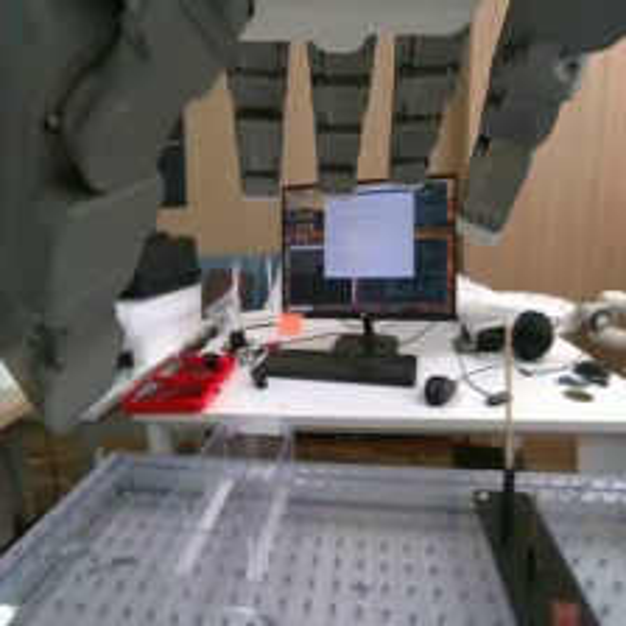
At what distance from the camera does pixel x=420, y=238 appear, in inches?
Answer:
44.4
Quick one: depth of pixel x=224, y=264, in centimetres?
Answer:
281.3
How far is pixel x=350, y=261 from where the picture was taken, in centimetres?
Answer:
119.0
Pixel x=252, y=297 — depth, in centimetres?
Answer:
267.7
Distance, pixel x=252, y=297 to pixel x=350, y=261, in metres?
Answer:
1.586
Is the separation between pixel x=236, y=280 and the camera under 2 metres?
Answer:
yes
